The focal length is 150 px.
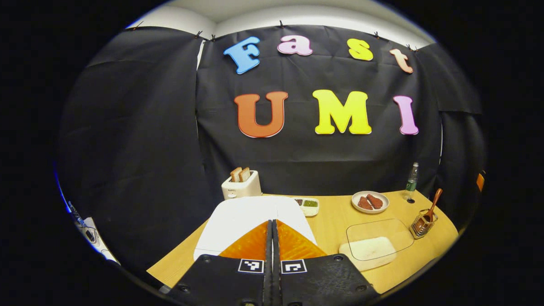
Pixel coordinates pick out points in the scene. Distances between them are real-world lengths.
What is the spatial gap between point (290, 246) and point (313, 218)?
0.490 metres

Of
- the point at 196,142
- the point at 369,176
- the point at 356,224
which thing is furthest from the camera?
the point at 196,142

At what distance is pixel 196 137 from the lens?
808 mm

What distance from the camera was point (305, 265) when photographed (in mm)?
58

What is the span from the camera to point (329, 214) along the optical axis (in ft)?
1.682

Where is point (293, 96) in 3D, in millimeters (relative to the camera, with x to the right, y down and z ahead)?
(118, -360, 751)

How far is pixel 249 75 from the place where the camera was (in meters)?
0.777

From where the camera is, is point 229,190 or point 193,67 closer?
point 229,190

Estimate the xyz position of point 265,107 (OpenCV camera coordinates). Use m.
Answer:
(-0.036, -0.290, 0.786)

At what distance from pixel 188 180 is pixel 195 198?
142mm

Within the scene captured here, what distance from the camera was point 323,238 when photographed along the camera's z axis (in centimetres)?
37.6

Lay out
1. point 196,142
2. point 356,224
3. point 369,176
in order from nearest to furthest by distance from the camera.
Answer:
point 356,224
point 369,176
point 196,142

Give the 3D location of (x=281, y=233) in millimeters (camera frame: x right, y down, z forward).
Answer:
(8, 80, 110)

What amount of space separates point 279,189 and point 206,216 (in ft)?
1.793

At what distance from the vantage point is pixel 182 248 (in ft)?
0.995

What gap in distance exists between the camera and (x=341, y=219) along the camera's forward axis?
0.465 metres

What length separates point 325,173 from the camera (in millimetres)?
758

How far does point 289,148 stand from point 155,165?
2.424ft

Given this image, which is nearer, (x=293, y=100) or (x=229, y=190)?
(x=229, y=190)

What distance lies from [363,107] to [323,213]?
66.4 centimetres

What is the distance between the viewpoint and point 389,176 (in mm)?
668

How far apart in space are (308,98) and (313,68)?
0.229 meters
